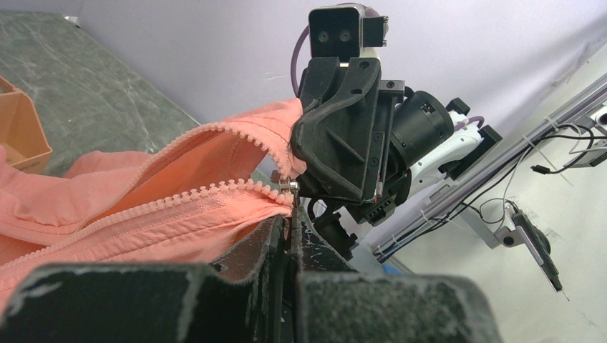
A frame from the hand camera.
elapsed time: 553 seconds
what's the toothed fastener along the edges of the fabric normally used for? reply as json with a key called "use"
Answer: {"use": "joining two edges of fabric so they can be opened and closed"}
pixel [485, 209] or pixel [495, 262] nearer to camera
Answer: Pixel [485, 209].
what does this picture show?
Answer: a close-up from a robot's wrist or gripper camera of black grippers at a partly open zipper on some orange-pink fabric, with another robot arm in the background.
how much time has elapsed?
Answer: 553 seconds
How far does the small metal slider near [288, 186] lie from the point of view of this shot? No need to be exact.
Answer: 14cm.
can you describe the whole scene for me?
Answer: an orange-pink piece of fabric with a chunky open zipper stretches in from the left, with black grippers around the zipper's metal slider. a black and white robot arm reaches in from the right, in front of a pale wall with a metal rail and loose cables. a grey mottled surface and part of a tan object show at the upper left.
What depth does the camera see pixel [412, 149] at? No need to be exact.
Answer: 29cm.
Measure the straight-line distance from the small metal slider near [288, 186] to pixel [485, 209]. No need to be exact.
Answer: 87cm.
